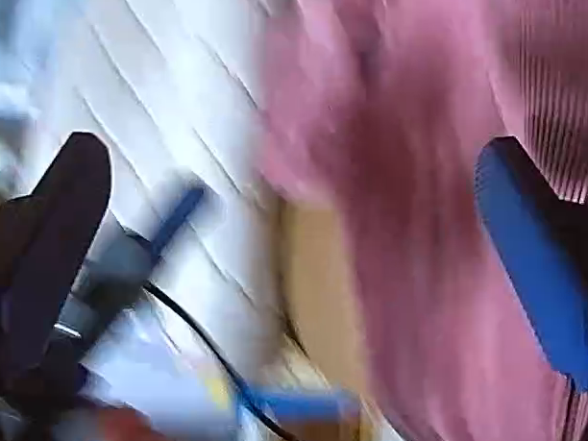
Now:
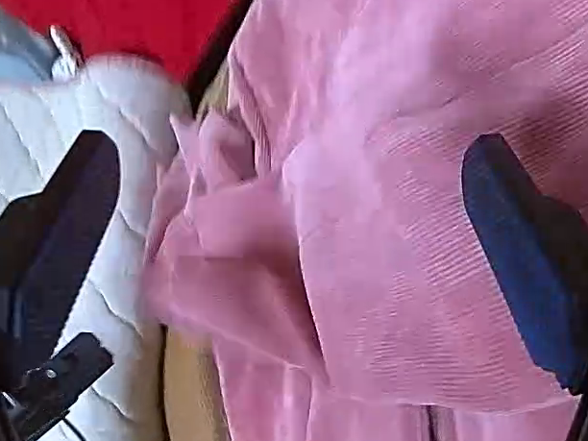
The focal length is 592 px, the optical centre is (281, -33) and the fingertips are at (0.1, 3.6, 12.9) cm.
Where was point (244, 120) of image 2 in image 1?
out of view
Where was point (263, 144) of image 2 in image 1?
out of view
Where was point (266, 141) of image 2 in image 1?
out of view
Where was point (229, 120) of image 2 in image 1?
out of view
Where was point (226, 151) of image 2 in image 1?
[343, 11]
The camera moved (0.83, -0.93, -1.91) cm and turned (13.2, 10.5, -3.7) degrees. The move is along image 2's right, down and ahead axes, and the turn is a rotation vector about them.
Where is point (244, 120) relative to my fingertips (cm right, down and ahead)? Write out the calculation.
In image 1: out of view, so can't triangulate
Depth ≈ 34.8 cm
Right of the camera ≈ -2.2 cm
Down from the camera ≈ 9.2 cm
From the fingertips = (right, down, depth) − fingertips = (-2.2, 9.2, 34.8) − (0.1, 3.6, 12.9) = (-2.3, 5.6, 21.9) cm
Between the fingers? no
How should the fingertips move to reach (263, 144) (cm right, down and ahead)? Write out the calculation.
In image 1: out of view, so can't triangulate
Depth ≈ 32.5 cm
Right of the camera ≈ -1.0 cm
Down from the camera ≈ 10.0 cm
From the fingertips = (right, down, depth) − fingertips = (-1.0, 10.0, 32.5) − (0.1, 3.6, 12.9) = (-1.1, 6.4, 19.6) cm
Between the fingers? no
